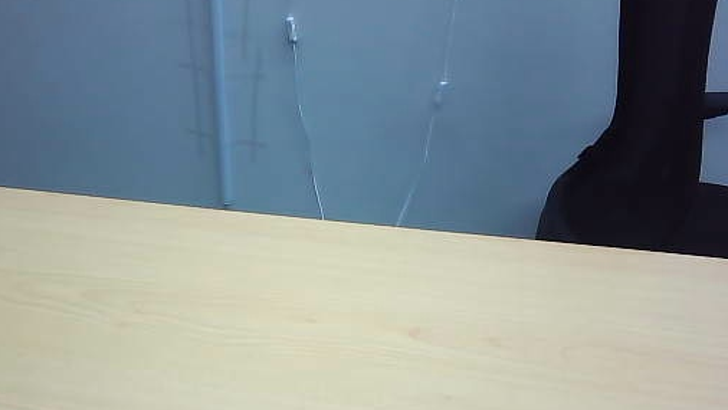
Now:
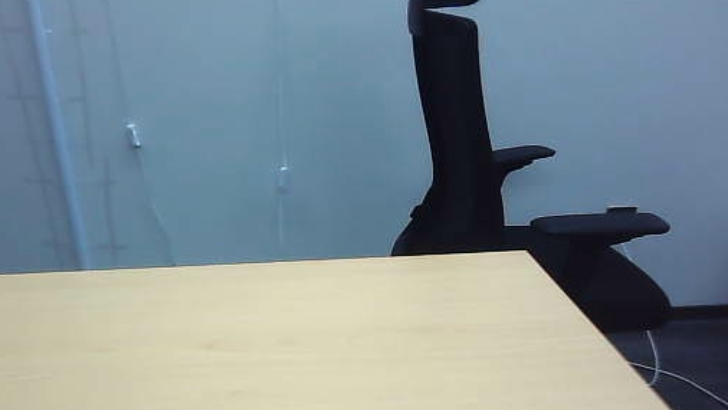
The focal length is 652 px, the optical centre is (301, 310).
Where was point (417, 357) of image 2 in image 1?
[639, 388]
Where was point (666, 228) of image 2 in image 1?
out of view
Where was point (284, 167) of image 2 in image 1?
[443, 82]
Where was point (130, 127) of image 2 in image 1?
[289, 20]
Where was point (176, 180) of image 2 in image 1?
[327, 82]
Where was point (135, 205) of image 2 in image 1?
[282, 103]
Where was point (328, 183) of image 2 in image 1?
[488, 105]
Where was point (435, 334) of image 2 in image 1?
[656, 360]
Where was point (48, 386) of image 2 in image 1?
[262, 355]
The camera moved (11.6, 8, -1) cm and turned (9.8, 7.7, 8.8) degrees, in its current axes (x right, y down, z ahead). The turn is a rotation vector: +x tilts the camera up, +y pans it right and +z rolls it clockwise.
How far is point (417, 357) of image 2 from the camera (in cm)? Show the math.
Match in image 1: (639, 388)
Lens distortion: small
Corrected for the turn = (639, 388) rotated by (-9.8, -7.7, -8.8) degrees = (558, 451)
Disparity in x = 558 - 417 = 141 px
Pixels from centre = 558 - 301 = 257 px
Depth = (focal length · move right - pixels from centre · move ahead) / disparity = (652 · 11.6 - 257 · (-1)) / 141 = (7563.2 - (-257)) / 141 = 7820.2 / 141 = 55.5 cm
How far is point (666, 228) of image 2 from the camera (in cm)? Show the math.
Match in image 1: out of view, so can't triangulate
Depth by eye ≈ 127.8 cm
